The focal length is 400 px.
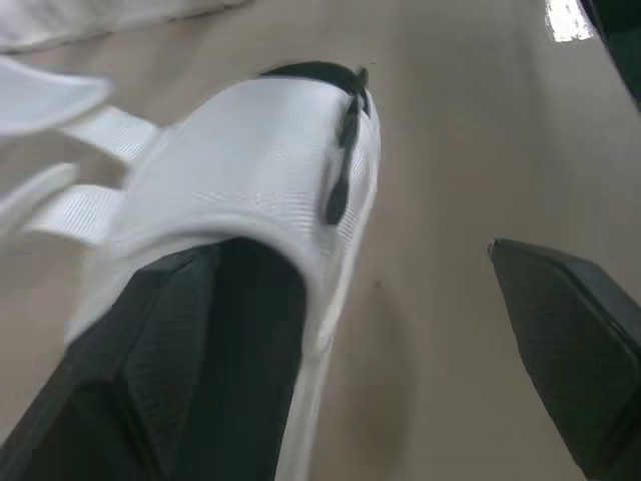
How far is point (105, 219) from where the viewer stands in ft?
0.431

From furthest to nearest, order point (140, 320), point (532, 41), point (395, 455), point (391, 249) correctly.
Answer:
point (532, 41), point (391, 249), point (395, 455), point (140, 320)

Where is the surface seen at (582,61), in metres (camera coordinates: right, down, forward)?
(0.132, -0.090, 0.198)

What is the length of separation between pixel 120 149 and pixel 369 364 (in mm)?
122

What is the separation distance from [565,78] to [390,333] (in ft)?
0.521

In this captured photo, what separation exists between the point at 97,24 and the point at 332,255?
300 millimetres

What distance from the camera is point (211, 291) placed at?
0.092m

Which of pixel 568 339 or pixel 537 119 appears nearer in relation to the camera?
pixel 568 339

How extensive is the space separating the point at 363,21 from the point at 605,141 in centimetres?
16.1

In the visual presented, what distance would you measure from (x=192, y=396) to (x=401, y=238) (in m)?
0.101

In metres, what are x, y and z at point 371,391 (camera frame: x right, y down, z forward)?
(0.016, 0.048, 0.125)

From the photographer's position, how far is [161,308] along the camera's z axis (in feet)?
0.220

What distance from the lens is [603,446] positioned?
0.210ft

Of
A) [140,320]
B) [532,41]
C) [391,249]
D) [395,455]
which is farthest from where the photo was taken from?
[532,41]

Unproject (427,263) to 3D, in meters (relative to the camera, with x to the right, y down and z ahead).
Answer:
(0.039, 0.008, 0.147)

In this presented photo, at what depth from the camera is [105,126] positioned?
0.151 meters

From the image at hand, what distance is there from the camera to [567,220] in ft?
0.483

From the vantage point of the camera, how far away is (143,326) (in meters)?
0.062

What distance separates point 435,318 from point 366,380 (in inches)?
1.24

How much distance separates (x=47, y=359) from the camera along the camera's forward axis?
0.151 meters

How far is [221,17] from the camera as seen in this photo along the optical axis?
0.945ft

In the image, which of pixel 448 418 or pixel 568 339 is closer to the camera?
pixel 568 339

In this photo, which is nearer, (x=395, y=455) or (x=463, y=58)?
(x=395, y=455)
